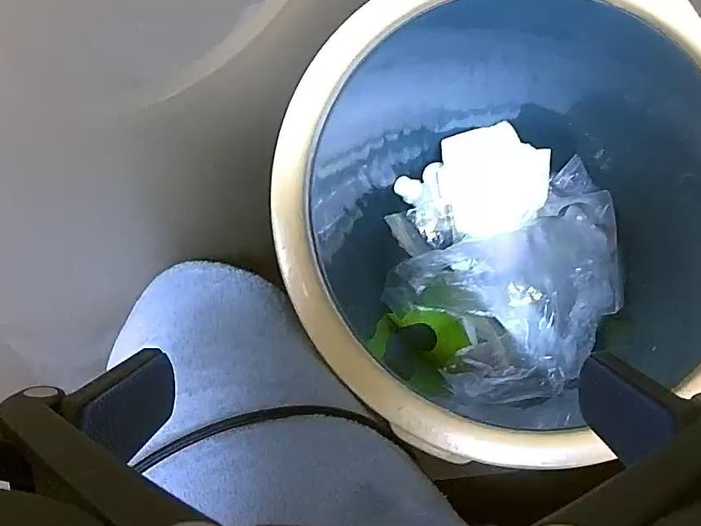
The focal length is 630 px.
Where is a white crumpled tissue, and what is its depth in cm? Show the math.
Position in the image: (492, 183)
Endpoints: (444, 138), (519, 226)
Span in the image = √((519 − 444)² + (226 − 138)²) = 116 px
Actual span ≈ 9.3 cm
Distance from the camera = focal length × actual span ÷ span in the image = 630 × 9.3 ÷ 116 = 50.5 cm
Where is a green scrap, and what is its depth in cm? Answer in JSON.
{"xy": [449, 333], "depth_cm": 46.6}
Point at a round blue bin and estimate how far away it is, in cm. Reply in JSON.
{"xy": [685, 149], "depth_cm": 37.7}
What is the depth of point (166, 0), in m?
0.23
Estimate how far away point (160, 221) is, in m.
0.32
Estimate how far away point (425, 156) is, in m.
0.51
